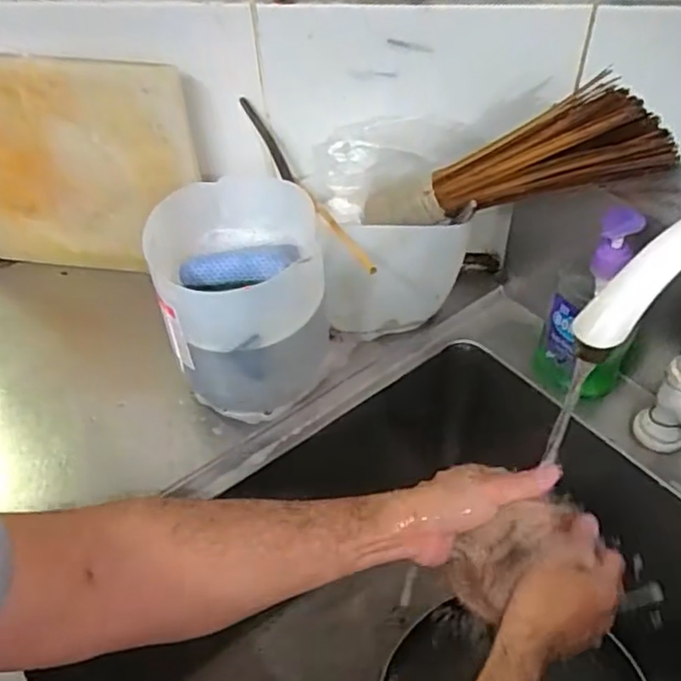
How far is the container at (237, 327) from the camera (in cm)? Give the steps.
Opposite edges: (239, 177), (239, 421)
Physical span parallel to the image plane: about 23.1 cm
Span in the image = 421 - 177 = 244 px
Focal length: about 650 px
Depth = focal length * physical span / span in the image = 650 * 23.1 / 244 = 61.5 cm
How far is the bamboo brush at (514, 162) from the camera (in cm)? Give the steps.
Opposite edges: (362, 208), (672, 134)
Physical span parallel to the image plane: about 29.2 cm
Span in the image = sqrt((672 - 362)^2 + (208 - 134)^2) = 319 px
Depth = focal length * physical span / span in the image = 650 * 29.2 / 319 = 59.5 cm
